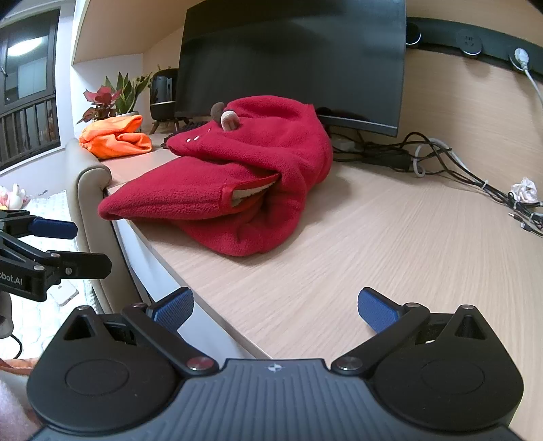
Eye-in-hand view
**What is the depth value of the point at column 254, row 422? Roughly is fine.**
Around 4 cm.

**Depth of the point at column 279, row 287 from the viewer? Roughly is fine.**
Around 19 cm.

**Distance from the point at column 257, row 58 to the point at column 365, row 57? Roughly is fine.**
Around 26 cm.

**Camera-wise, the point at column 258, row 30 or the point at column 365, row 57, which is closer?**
The point at column 365, row 57.

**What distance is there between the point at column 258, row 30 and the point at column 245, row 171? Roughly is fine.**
Around 45 cm.

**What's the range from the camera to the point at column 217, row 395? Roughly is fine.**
Around 5 cm.

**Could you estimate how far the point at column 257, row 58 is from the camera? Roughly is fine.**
Around 47 cm.

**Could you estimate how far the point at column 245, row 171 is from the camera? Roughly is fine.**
Around 24 cm.

